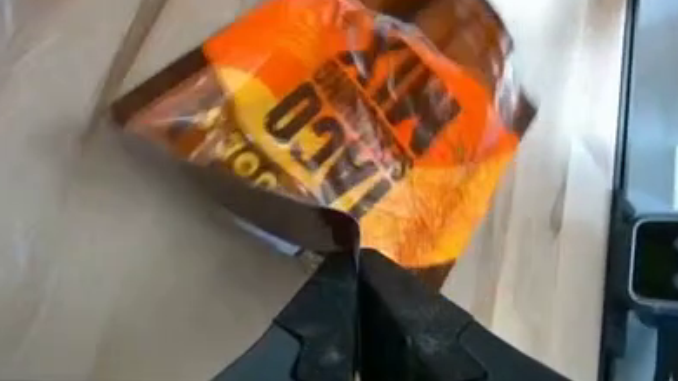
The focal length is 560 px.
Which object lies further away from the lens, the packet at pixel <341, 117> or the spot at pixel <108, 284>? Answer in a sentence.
The packet at pixel <341, 117> is further away.
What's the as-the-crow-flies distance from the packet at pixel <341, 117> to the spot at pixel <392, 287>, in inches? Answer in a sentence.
The distance is about 2.1 inches.
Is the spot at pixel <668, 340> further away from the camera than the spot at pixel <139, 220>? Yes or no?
yes
